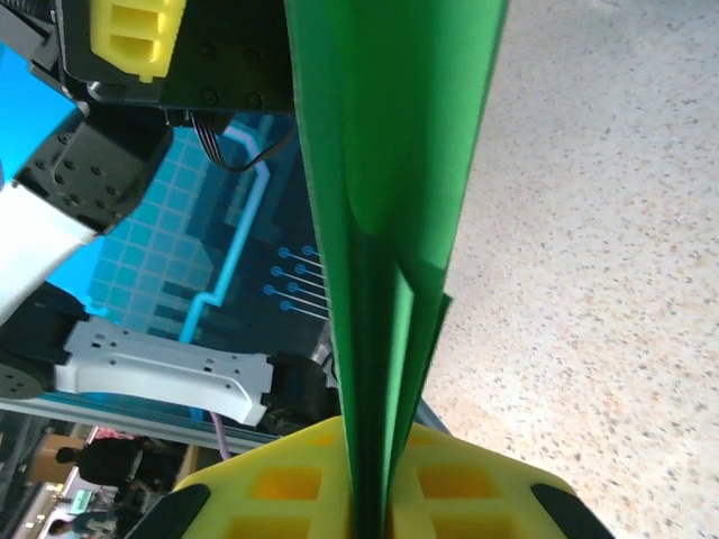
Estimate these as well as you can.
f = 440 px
What distance is pixel <8, 140> from the camera at, in centimeters? Answer in JSON.
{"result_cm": 56.4}

Say how far pixel <510, 320> is from pixel <182, 134>. (Unit: centimeters) Answer in JSON.
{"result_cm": 58.1}

Who's closer to the camera, pixel <527, 40> or pixel <563, 303>? Answer in JSON.
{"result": "pixel <563, 303>"}

distance camera pixel <530, 280>
(Unit: centimeters) Answer in JSON.
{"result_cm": 38.5}

From where the camera sits, does pixel <510, 320> lie nearer than pixel <182, 134>? Answer in JSON.
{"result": true}

Pixel <53, 339>: more than 70cm from the lens or not? Answer in JSON.
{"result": false}

If you measured straight from pixel <8, 140> to pixel <53, 339> with a ruler, what would you get, in centimeters? Answer in JSON.
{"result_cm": 34.2}

